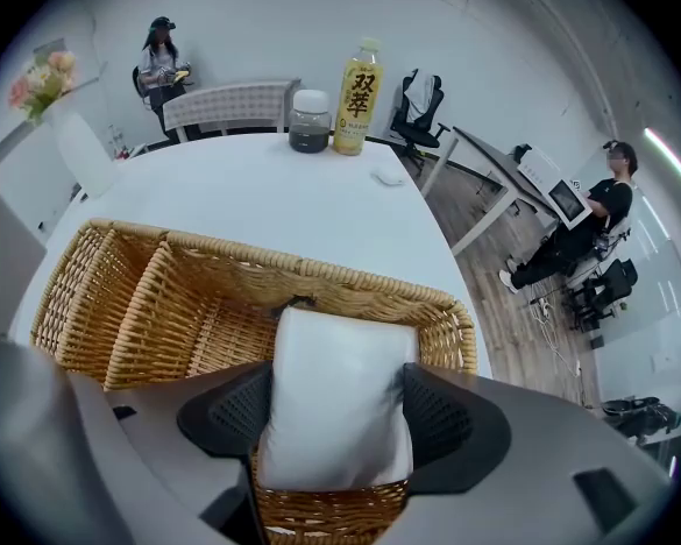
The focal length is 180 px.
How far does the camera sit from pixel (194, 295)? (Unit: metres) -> about 0.111 metres
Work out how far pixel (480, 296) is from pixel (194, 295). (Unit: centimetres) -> about 152.4 centimetres
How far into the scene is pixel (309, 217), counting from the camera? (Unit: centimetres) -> about 20.4 centimetres
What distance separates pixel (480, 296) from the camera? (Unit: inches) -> about 43.4 inches
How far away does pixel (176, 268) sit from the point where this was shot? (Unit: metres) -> about 0.085 metres
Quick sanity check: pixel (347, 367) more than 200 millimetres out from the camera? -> no
